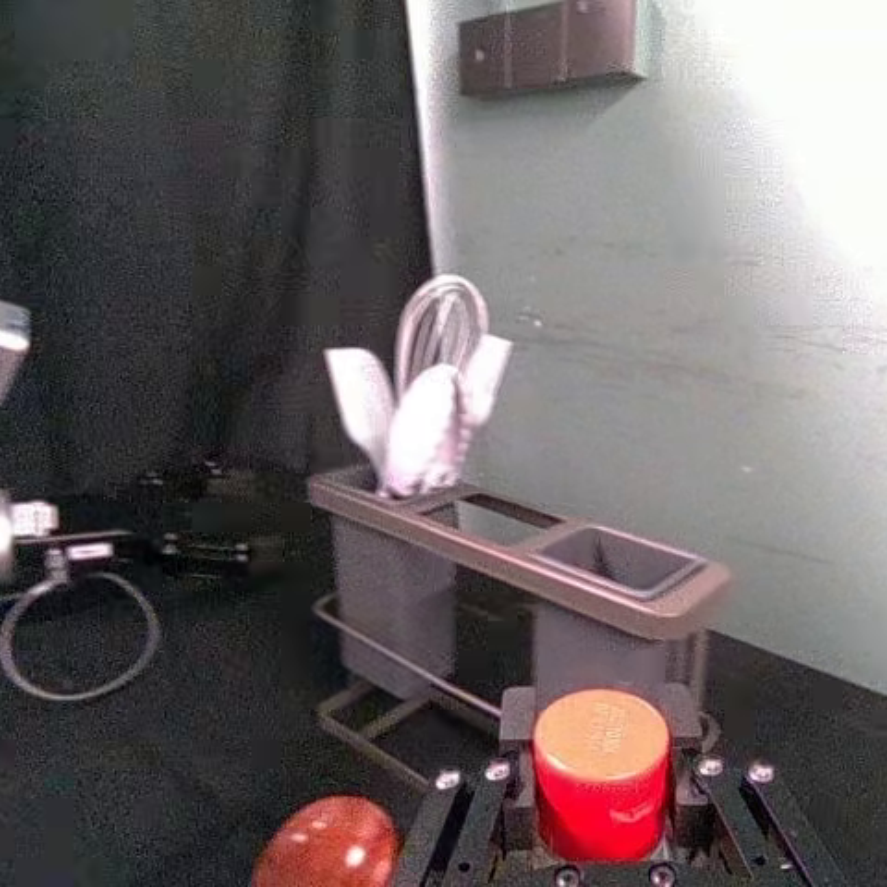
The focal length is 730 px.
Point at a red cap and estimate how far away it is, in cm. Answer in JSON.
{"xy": [601, 773], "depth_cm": 12.7}
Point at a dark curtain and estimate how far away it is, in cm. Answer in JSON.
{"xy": [178, 222], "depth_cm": 82.8}
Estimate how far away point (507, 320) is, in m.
1.026
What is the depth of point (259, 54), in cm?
84.3
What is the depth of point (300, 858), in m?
0.336
